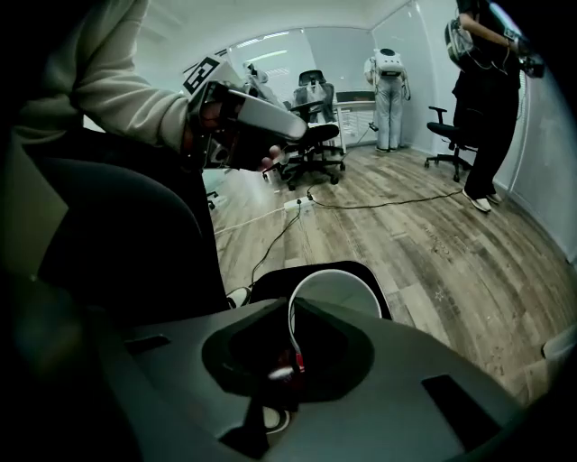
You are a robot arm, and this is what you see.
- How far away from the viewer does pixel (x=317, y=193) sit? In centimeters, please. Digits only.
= 99.9
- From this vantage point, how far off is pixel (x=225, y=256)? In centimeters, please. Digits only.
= 72.4
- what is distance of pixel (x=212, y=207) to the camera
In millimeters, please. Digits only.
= 1371
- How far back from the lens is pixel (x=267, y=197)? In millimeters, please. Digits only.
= 1184
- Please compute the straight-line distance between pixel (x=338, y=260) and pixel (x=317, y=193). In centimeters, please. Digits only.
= 62.2
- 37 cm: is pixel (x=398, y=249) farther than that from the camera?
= Yes
